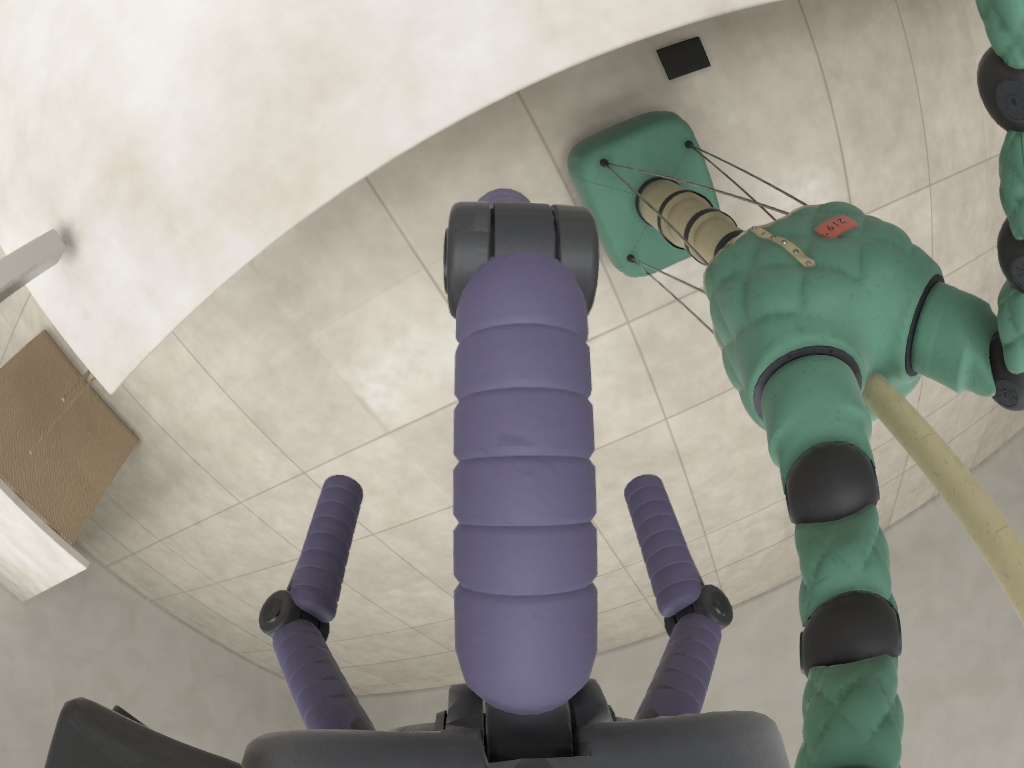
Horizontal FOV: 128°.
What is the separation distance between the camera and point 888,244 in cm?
47.9

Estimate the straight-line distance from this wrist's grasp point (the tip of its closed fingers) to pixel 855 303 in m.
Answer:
0.592

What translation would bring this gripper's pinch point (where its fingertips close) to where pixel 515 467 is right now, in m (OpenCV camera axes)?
(0.005, -0.003, -0.093)

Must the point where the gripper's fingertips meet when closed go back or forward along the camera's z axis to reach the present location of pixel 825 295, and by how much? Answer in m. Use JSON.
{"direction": "forward", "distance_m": 0.362}

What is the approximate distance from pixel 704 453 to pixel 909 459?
2.121 m

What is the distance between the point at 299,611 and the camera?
101mm

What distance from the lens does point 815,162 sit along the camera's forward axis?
4.749 feet

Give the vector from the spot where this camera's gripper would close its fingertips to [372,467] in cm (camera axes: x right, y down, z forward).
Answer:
(-70.9, 41.7, 212.1)

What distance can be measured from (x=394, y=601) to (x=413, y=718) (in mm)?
2363

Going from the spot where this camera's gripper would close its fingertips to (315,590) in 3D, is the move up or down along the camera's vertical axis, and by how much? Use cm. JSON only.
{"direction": "down", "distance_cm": 4.4}

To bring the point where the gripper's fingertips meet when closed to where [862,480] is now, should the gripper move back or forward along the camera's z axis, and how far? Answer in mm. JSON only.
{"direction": "forward", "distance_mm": 250}

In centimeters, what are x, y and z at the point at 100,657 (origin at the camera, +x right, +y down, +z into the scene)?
(-375.6, 249.6, 243.4)

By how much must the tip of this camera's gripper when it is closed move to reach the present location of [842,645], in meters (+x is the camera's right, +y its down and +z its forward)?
(0.285, 0.212, 0.143)

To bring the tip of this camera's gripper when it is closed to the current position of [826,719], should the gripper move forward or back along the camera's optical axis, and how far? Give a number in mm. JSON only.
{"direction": "forward", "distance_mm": 93}

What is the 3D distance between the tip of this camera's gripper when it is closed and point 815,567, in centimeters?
41.1

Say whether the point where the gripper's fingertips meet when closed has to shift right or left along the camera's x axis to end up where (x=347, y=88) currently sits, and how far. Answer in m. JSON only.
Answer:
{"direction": "left", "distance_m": 0.239}

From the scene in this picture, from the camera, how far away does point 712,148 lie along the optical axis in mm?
1439

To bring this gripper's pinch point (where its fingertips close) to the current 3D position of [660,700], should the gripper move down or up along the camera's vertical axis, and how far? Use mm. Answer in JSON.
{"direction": "down", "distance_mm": 57}

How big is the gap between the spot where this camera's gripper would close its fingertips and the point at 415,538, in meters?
2.708

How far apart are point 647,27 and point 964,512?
78.2cm
